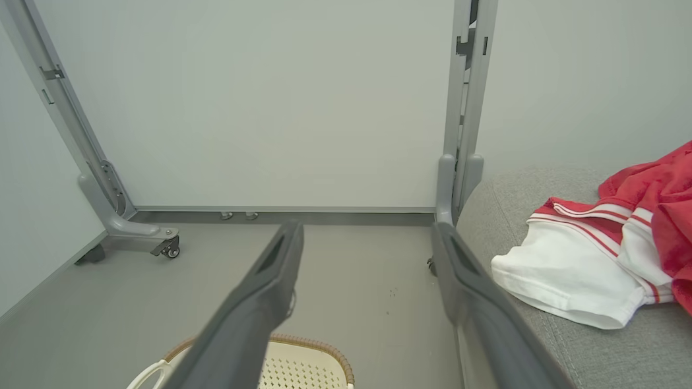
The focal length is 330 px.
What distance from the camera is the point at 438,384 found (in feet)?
1.82

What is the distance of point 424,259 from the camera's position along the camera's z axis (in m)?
0.82

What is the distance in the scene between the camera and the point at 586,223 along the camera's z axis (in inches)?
12.99

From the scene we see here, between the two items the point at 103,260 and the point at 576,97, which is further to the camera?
the point at 103,260

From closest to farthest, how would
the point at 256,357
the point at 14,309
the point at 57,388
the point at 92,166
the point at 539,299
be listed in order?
the point at 256,357 < the point at 539,299 < the point at 57,388 < the point at 14,309 < the point at 92,166

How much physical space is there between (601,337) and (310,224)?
814 millimetres

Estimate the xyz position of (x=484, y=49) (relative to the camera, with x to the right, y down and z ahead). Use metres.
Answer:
(0.292, -0.306, 0.679)

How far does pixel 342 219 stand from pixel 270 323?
93.0cm

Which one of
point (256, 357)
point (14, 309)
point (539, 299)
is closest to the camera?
point (256, 357)

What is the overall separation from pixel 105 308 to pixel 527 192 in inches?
37.45

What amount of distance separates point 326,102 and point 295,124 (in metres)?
0.10

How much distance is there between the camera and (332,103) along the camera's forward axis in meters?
0.78

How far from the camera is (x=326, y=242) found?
92.2cm

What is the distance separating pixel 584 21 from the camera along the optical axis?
622 millimetres

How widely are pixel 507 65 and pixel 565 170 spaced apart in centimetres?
33.0

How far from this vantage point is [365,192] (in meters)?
0.90

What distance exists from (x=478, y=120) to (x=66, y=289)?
1147 millimetres

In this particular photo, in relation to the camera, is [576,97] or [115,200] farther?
[115,200]

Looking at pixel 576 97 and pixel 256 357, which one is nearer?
pixel 256 357

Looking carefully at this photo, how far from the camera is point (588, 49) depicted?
0.64 m

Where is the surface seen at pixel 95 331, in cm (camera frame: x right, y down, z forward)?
(-57.2, 31.3, 73.1)

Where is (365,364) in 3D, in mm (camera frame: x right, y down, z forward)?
(38, 321, 600)

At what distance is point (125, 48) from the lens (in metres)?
0.78
